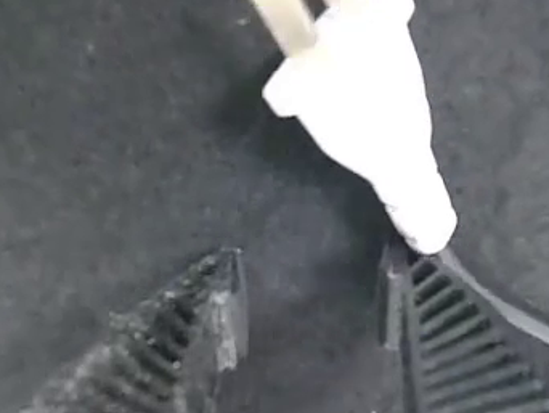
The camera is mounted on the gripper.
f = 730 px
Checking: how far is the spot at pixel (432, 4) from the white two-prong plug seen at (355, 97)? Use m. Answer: 0.023 metres
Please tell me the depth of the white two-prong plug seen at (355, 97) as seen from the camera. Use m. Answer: 0.098 metres
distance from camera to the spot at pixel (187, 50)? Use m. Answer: 0.106 metres
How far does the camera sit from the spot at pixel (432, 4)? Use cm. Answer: 10.8 centimetres
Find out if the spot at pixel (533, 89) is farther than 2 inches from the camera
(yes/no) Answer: Yes
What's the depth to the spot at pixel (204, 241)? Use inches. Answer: 4.7 inches
